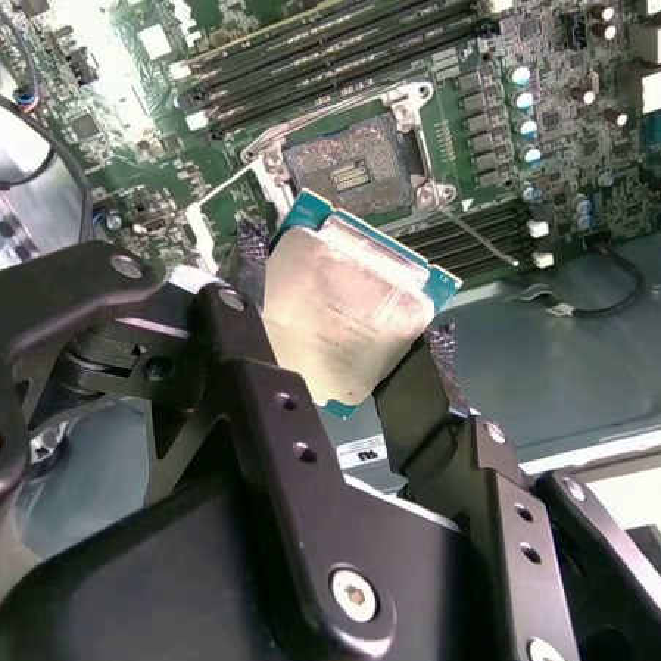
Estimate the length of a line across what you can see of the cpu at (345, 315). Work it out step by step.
Physical span ≈ 4.0 cm
Edges: (265, 267), (406, 352)
Apparent span = √((406 − 265)² + (352 − 267)²) = 165 px
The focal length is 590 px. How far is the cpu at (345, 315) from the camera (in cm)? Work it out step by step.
Depth = focal length × physical span / apparent span = 590 × 4.0 / 165 = 14.3 cm
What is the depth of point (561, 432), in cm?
24.5
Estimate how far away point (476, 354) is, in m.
0.31
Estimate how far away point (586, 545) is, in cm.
9.7
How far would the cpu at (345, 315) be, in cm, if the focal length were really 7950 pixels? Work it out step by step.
Depth = focal length × physical span / apparent span = 7950 × 4.0 / 165 = 192.7 cm
